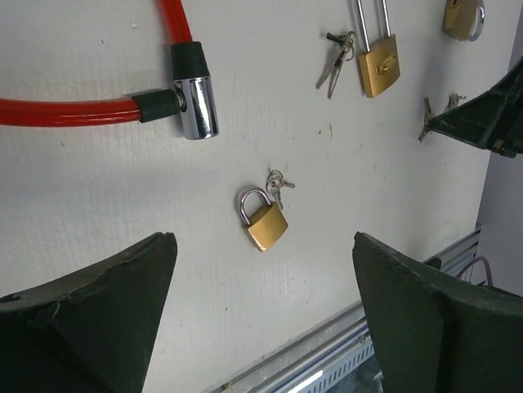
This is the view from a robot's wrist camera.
Q1. Which way must the camera pan, left or right, for the small padlock at (378, 60) to leave the frame without ever passing the middle?
A1. left

Q2. A bar sliding in from the left side of the image would reach which one last, the small padlock at (378, 60) or the brass padlock at (265, 227)?
A2. the small padlock

